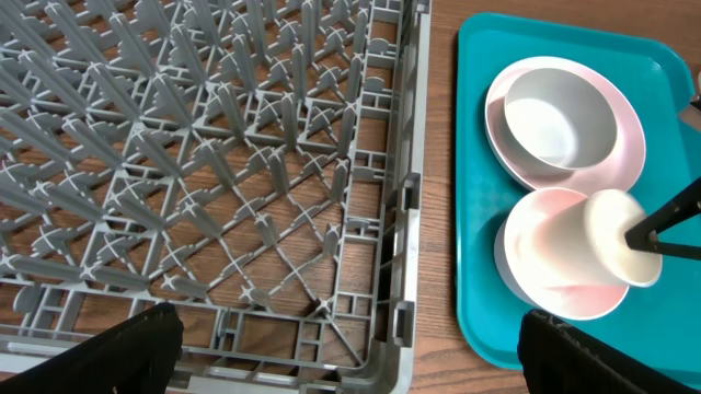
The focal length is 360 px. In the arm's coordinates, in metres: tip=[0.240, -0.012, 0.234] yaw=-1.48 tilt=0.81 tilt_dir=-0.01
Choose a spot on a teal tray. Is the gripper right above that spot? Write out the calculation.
Teal tray: at (651, 328)
Going straight down, the gripper lands at: (319, 324)
Offset right in the picture ≈ 0.329 m
Offset up in the picture ≈ -0.001 m
Picture right, in the arm's axes = (cos(yaw), sin(yaw)) = (cos(-1.48), sin(-1.48)) = (0.091, -0.996)
Picture up, in the arm's axes = (-sin(yaw), cos(yaw)) = (0.996, 0.091)
Move = offset right · picture right + offset up · picture up = 0.329 · (0.091, -0.996) + (-0.001) · (0.996, 0.091) = (0.029, -0.328) m
New position = tip + move = (0.240, -0.012) + (0.029, -0.328) = (0.269, -0.340) m
Length of the move = √(0.029² + (-0.328)²) = 0.329 m
Lined up (within 0.02 m)? 0.329 ≥ 0.02, so no
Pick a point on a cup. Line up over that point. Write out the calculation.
Cup: at (559, 114)
Going straight down, the gripper lands at: (319, 324)
Offset right in the picture ≈ 0.269 m
Offset up in the picture ≈ 0.236 m
Picture right, in the arm's axes = (cos(yaw), sin(yaw)) = (cos(-1.48), sin(-1.48)) = (0.091, -0.996)
Picture up, in the arm's axes = (-sin(yaw), cos(yaw)) = (0.996, 0.091)
Move = offset right · picture right + offset up · picture up = 0.269 · (0.091, -0.996) + 0.236 · (0.996, 0.091) = (0.260, -0.246) m
New position = tip + move = (0.240, -0.012) + (0.260, -0.246) = (0.500, -0.258) m
Length of the move = √(0.260² + (-0.246)²) = 0.358 m
Lined up already (within 0.02 m)? 0.358 ≥ 0.02, so no
